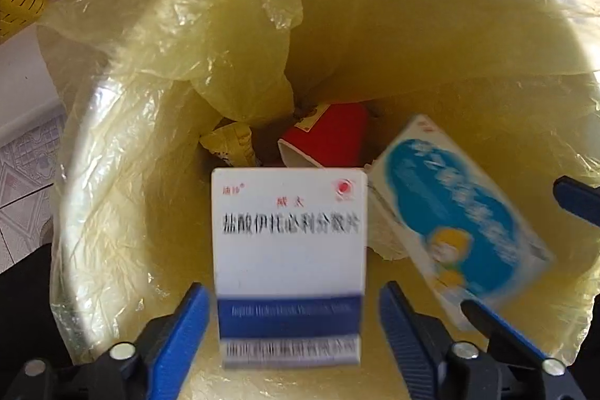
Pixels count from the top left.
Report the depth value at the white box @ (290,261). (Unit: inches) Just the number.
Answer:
3.7
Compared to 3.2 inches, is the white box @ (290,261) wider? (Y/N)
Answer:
N.
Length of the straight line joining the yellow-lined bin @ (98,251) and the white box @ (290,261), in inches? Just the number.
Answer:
2.2
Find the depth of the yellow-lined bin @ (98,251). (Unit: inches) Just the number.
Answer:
3.1
